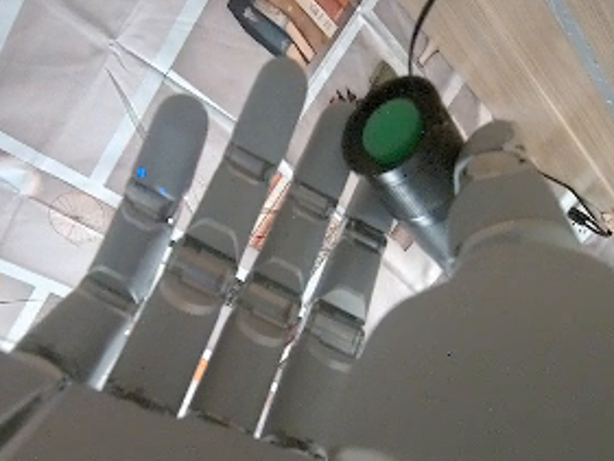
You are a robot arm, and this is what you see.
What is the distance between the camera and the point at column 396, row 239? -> About 826 mm
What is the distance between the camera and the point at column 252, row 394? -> About 112 mm
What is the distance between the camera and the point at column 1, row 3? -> About 501 mm
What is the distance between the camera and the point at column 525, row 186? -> About 102 mm
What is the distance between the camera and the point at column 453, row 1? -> About 554 mm
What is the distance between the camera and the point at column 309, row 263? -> About 134 mm
